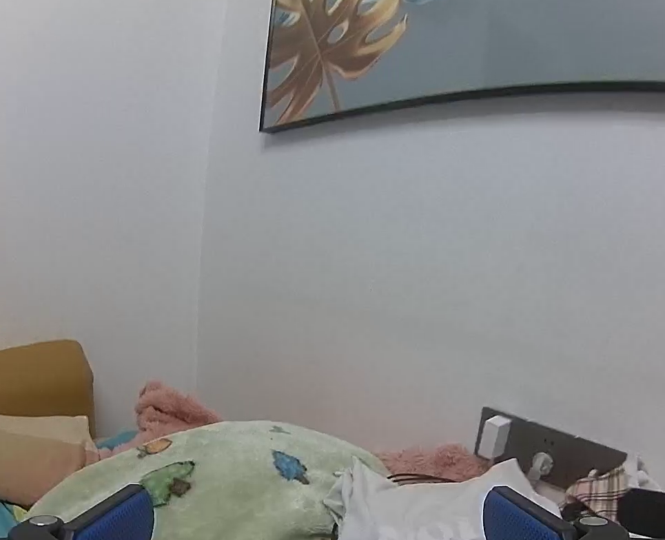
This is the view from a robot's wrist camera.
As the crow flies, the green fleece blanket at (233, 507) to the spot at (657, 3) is 95.0 cm.
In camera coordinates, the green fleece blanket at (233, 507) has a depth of 62.7 cm.
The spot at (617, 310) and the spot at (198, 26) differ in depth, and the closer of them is the spot at (617, 310).
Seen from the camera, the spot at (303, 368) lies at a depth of 116.0 cm.
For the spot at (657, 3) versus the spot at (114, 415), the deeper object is the spot at (114, 415).
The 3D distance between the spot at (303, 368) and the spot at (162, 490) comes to 55.7 cm.
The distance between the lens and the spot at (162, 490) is 63.6 cm.
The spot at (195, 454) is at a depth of 71.0 cm.
